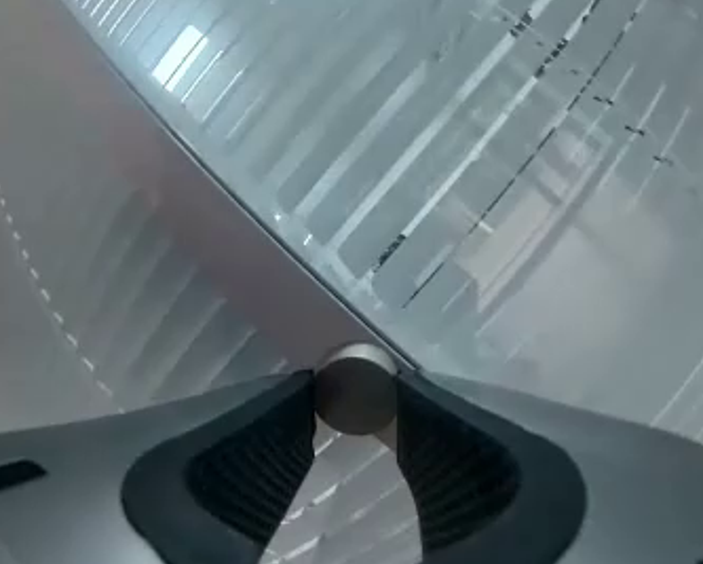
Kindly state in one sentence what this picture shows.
The picture shows a two-fingered gripper holding a round-ended, greyish object in front of a shiny, striped, pale surface.
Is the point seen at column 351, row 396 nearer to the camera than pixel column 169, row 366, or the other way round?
the point seen at column 351, row 396
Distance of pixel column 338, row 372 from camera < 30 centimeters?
yes
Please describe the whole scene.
A gripper with two dark, ribbed fingers holds a round-ended, greyish object at the lower centre of the view. Beyond it is a pale, glossy surface with light stripes and reflections, bordered by a diagonal edge. A duller, pinkish-grey area with a curved dashed line lies to the left.
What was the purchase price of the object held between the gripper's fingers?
The photo cannot show that.
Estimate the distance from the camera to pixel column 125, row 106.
11.4 centimeters
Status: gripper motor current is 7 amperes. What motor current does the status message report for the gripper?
The reported gripper motor current is 7 amperes.
